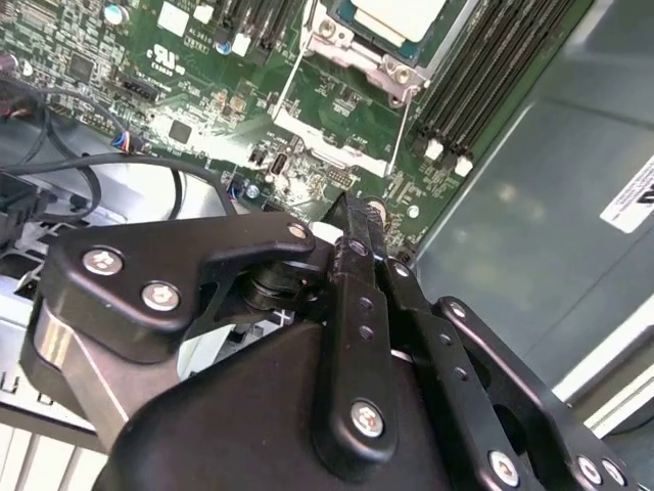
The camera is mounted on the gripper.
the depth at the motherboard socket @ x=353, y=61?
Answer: around 21.5 cm
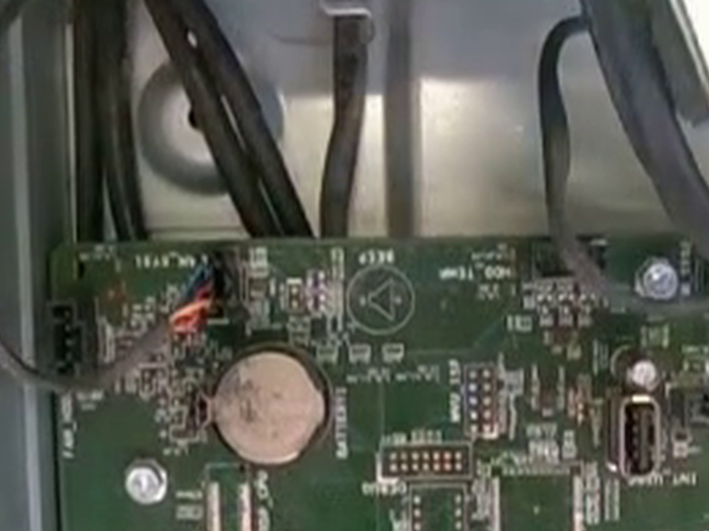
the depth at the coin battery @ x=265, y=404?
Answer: around 19.6 cm
